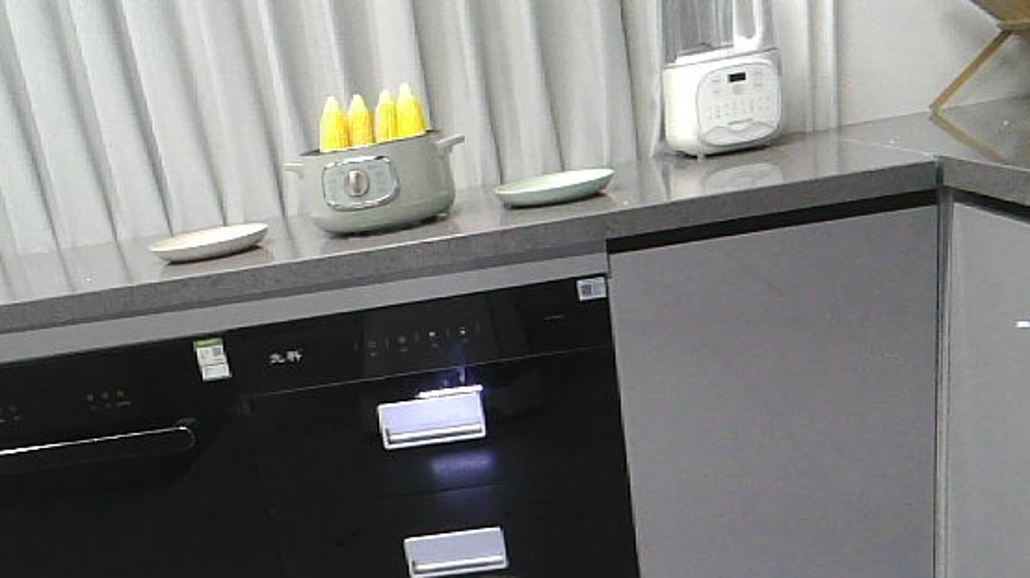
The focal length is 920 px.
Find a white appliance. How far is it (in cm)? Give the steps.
Position in the image: (720, 78)
Endpoints: (662, 78), (779, 78)
Size in the image = 779 - 662 = 117 px
Real size ~ 20.7 cm
Distance = focal length * real size / size in the image = 920 * 20.7 / 117 = 162.8 cm
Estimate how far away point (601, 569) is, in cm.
151.9
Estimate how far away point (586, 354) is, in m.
1.387
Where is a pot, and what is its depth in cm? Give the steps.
Position in the image: (385, 184)
Endpoints: (305, 197), (450, 173)
Size in the image = sqrt((450 - 305)**2 + (197 - 173)**2) = 147 px
Real size ~ 23.4 cm
Distance = focal length * real size / size in the image = 920 * 23.4 / 147 = 146.4 cm
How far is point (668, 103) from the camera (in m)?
1.748
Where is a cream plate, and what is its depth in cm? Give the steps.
Position in the image: (224, 240)
Endpoints: (154, 252), (262, 234)
Size in the image = sqrt((262 - 154)**2 + (252 - 234)**2) = 109 px
Real size ~ 17.3 cm
Distance = focal length * real size / size in the image = 920 * 17.3 / 109 = 146.0 cm
